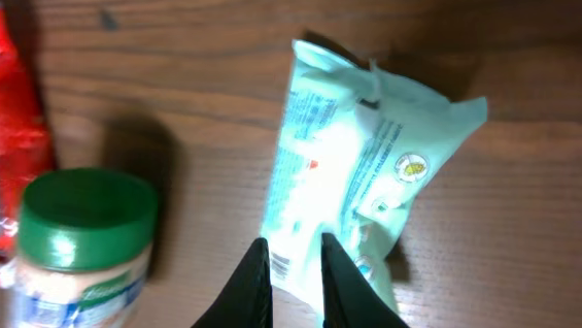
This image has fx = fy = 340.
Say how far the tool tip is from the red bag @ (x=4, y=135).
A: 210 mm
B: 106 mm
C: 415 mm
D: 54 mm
A
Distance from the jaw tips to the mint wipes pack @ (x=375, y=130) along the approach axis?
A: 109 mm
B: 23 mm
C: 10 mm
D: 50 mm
D
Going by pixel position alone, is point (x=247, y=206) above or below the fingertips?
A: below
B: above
B
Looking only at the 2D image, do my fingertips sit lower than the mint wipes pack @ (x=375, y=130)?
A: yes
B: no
A
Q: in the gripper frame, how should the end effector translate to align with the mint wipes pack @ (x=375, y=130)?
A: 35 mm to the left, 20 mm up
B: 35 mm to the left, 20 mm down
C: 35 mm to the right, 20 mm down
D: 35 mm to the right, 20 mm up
D
